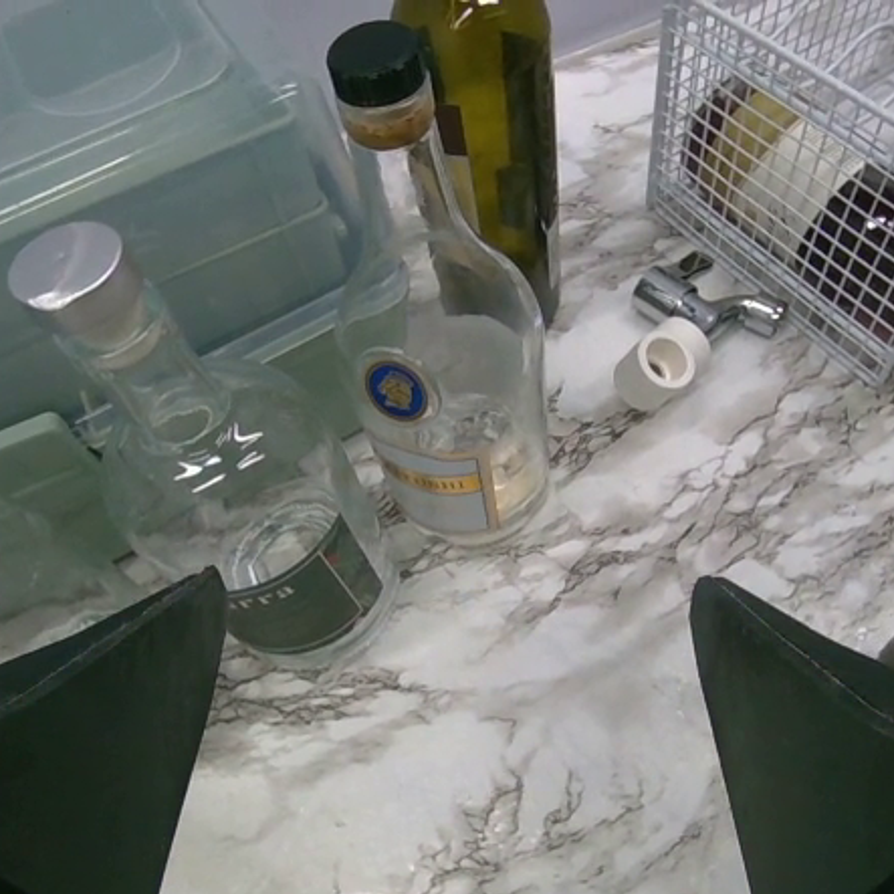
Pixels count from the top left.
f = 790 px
Please say which is farther from the gripper's fingertips: the olive-green wine bottle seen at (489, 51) or the black cap seen at (376, 61).

The olive-green wine bottle.

Does the olive-green wine bottle need to move down or up in the image so that it reaches the silver cap seen at (75, 277)?

Down.

In this photo, with respect to the olive-green wine bottle, does the silver cap seen at (75, 277) appear left or right?

Left.

which direction in depth does the silver cap seen at (75, 277) travel to get to the olive-green wine bottle: farther from the camera or closer to it?

Farther.

